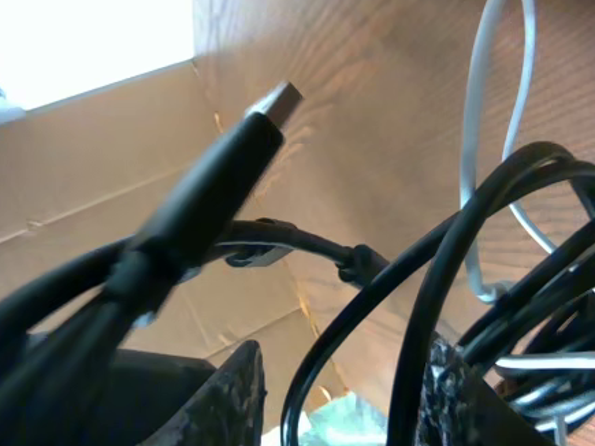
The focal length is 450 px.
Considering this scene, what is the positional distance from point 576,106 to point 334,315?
0.636m

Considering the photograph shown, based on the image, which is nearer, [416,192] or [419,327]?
[419,327]

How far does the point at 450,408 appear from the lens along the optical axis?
65mm

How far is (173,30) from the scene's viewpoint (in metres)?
0.838

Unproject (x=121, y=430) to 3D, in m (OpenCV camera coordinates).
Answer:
(-0.057, 0.068, 0.150)

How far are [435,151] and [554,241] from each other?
3.90 inches

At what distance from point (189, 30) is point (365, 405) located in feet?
2.871

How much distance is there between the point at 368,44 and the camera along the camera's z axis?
1.028 ft

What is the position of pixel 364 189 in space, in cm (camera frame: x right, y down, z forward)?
(6.7, -3.3, 43.3)

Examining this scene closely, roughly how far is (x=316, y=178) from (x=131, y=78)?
59.4 cm

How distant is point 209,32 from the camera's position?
72.2 centimetres

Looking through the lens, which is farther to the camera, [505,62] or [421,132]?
[421,132]

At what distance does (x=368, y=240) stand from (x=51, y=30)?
612mm

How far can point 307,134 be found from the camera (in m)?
0.515

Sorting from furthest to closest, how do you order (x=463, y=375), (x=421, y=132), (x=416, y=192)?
1. (x=416, y=192)
2. (x=421, y=132)
3. (x=463, y=375)

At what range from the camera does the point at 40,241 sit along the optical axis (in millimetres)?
896

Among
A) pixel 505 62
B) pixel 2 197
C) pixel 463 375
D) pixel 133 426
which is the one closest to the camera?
pixel 463 375

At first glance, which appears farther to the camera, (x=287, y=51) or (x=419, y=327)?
(x=287, y=51)

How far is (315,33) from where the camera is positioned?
383mm

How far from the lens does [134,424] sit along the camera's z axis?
15.3cm

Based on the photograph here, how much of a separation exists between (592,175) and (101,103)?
0.975 metres

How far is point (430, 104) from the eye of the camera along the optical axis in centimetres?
27.8

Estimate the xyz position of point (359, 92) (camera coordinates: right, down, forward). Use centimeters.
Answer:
(5.1, -10.7, 35.8)
